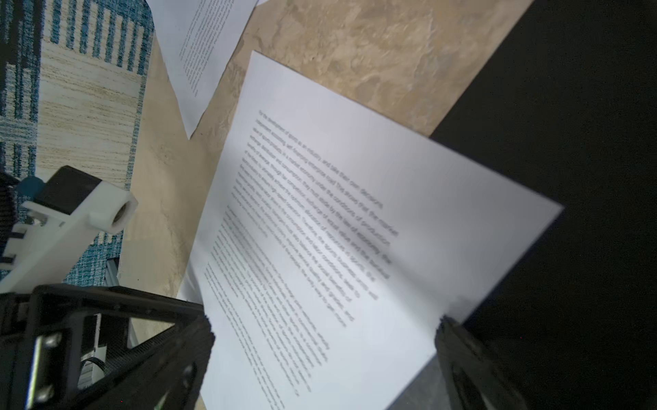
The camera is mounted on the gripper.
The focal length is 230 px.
The straight-line distance between the surface at x=114, y=181 and the surface at x=60, y=137 is 95 millimetres.
The straight-line distance between the surface at x=389, y=220 and the surface at x=376, y=148 is 36 millimetres.
The straight-line distance between the surface at x=250, y=271 and the surface at x=260, y=304 is 26 millimetres.
In camera coordinates, the surface at x=250, y=271 has a depth of 188 millimetres.
In this image, the depth of the surface at x=494, y=387 is roughly 65 millimetres.
Looking through the camera, the surface at x=114, y=181 is about 435 millimetres away.
